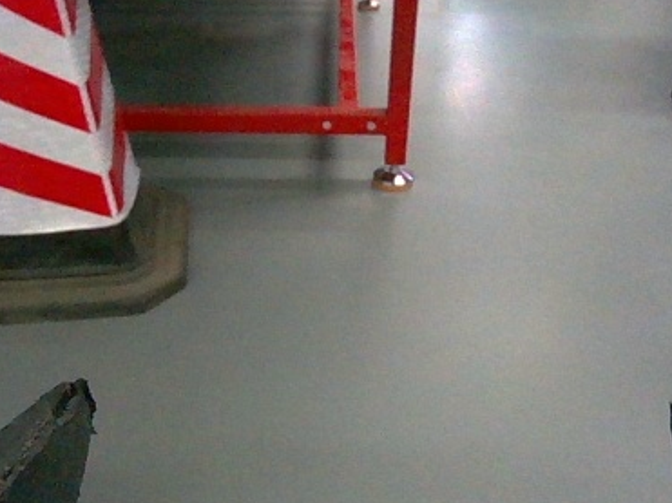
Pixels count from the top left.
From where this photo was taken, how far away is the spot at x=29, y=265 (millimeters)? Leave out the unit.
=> 1069
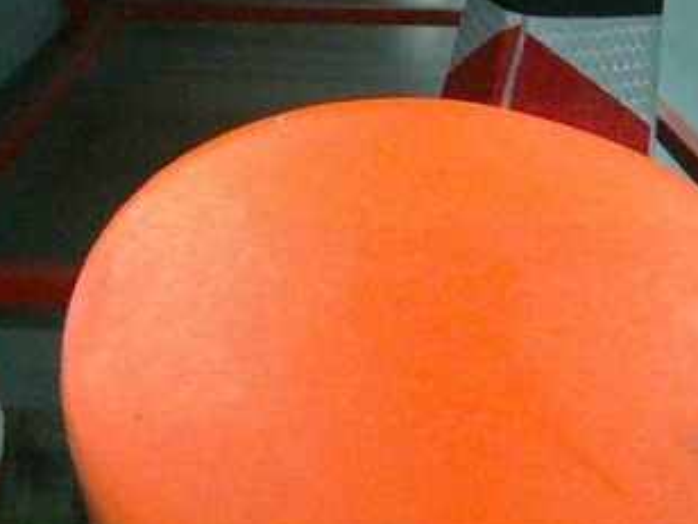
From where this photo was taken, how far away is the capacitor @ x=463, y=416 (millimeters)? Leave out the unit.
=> 68
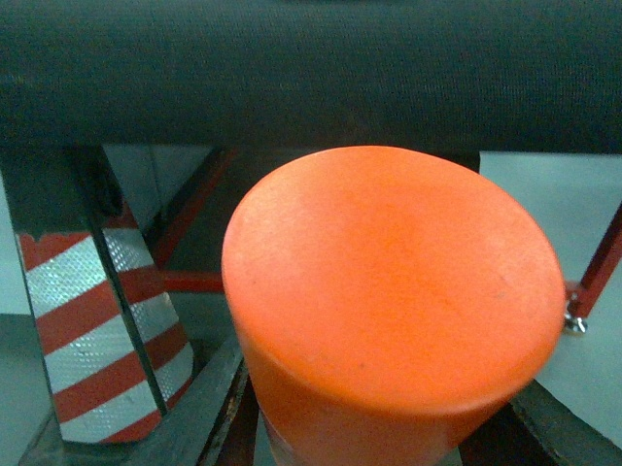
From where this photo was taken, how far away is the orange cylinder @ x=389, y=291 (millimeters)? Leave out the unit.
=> 57
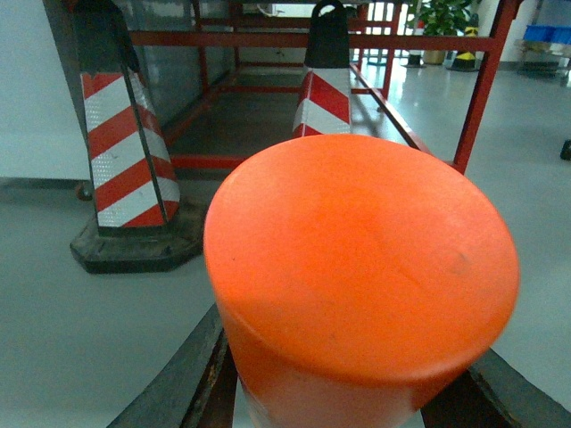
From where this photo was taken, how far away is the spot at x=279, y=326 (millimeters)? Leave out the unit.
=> 71
